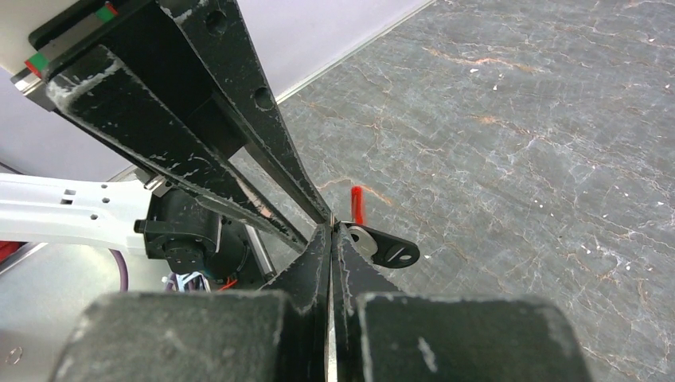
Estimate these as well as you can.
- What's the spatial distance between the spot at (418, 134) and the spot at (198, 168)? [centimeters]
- 37.8 cm
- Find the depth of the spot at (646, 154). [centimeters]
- 35.5 cm
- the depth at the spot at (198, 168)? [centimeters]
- 13.0 cm
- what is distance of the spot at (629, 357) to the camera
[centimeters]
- 28.0 cm
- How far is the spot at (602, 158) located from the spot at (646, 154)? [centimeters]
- 3.9 cm
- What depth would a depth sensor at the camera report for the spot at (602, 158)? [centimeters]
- 36.8 cm
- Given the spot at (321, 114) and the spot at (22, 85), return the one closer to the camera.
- the spot at (22, 85)
